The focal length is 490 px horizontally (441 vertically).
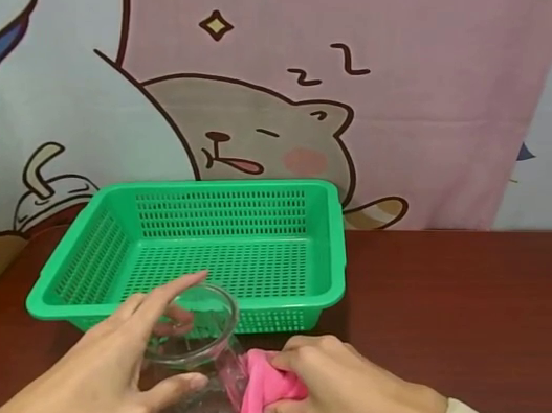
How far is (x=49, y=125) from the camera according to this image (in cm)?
77.6

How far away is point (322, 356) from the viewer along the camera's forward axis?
0.45 meters

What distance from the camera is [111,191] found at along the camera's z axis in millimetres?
760

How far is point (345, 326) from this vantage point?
63.8 cm

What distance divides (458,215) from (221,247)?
380 millimetres

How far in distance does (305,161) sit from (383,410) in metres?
0.42

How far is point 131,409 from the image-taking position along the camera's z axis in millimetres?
389

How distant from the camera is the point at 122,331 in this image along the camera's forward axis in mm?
415

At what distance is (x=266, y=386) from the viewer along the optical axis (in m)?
0.50

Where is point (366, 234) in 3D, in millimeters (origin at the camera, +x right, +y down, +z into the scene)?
(149, 52, 800)

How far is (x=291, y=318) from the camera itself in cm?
57.7

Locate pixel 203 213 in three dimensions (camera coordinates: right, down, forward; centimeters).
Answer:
(-10.7, 1.2, 77.9)

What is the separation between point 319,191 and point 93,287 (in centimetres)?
33.4

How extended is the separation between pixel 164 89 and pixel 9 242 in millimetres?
346

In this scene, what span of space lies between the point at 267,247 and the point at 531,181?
424 mm

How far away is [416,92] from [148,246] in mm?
476

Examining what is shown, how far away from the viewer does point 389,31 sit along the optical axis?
57.0 cm

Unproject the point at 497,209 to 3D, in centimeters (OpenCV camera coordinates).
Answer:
(35.6, 0.6, 74.9)
